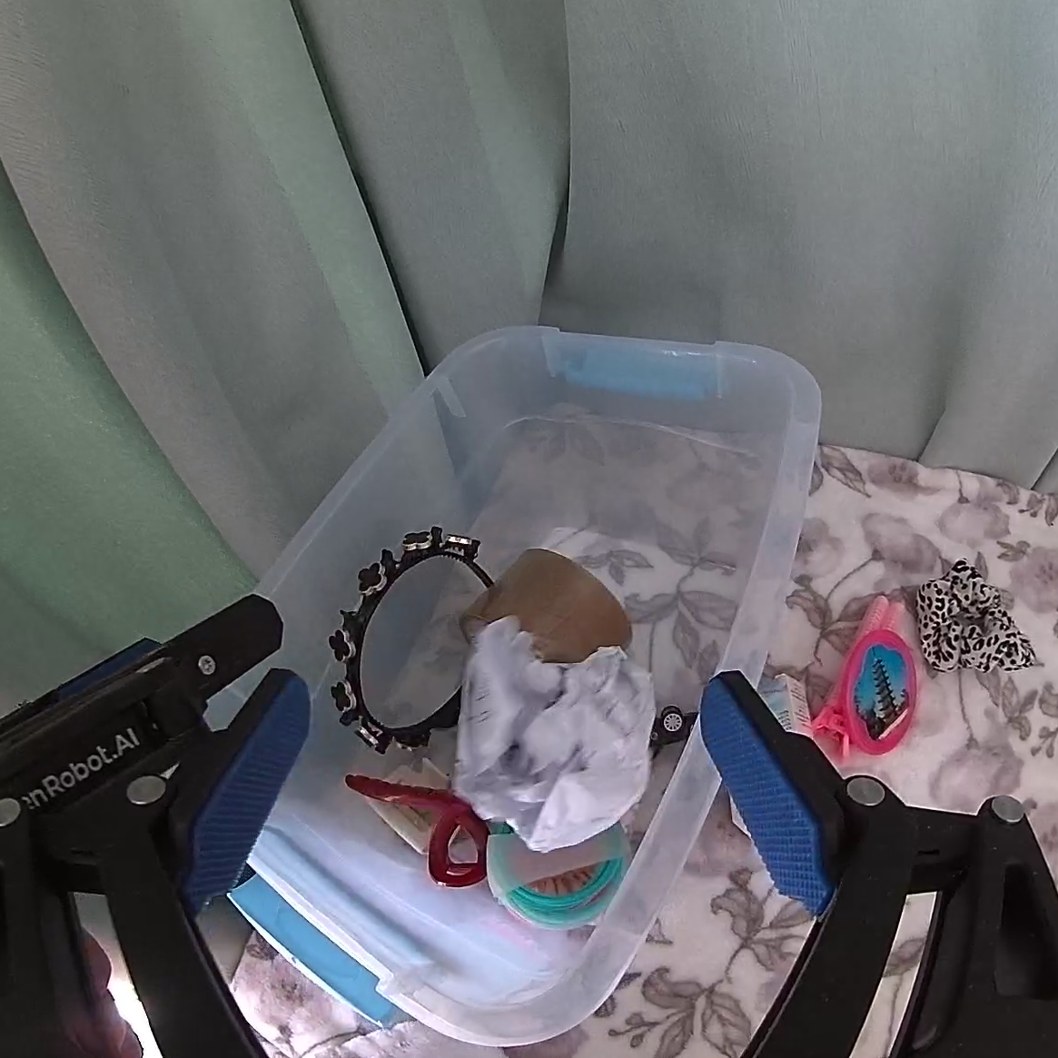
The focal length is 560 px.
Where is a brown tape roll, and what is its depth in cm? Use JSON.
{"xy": [562, 607], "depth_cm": 28.7}
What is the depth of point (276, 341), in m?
0.287
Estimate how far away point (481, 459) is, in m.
0.355
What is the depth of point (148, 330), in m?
0.208
